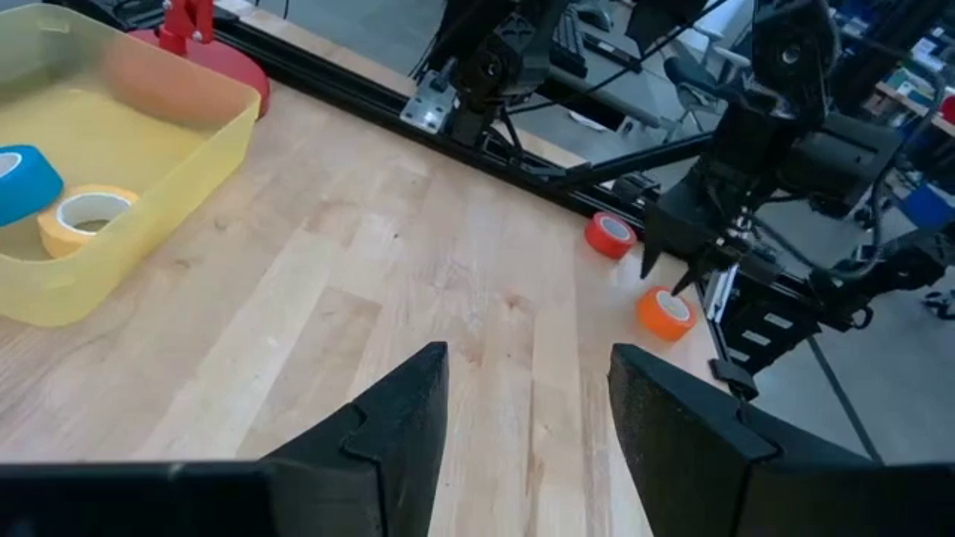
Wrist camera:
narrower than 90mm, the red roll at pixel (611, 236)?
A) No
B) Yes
B
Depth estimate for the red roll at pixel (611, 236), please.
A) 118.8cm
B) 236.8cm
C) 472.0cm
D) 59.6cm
D
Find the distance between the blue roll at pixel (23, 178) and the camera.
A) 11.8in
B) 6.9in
A
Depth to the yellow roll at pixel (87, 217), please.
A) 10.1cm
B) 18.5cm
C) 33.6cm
C
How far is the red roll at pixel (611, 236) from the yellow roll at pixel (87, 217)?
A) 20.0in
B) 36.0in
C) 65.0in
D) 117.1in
A
